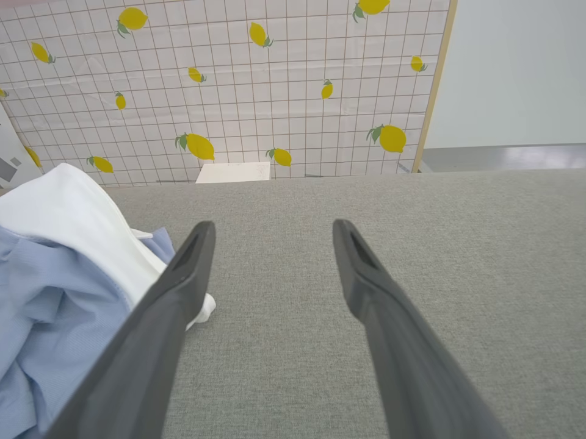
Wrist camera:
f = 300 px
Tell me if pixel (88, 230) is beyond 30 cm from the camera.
No
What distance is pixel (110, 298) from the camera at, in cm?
18.8 cm
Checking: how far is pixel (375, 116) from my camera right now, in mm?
877 mm
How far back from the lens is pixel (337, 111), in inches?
33.9 in
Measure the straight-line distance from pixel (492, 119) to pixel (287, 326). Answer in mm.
1192 mm
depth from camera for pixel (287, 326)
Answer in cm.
23.9 cm
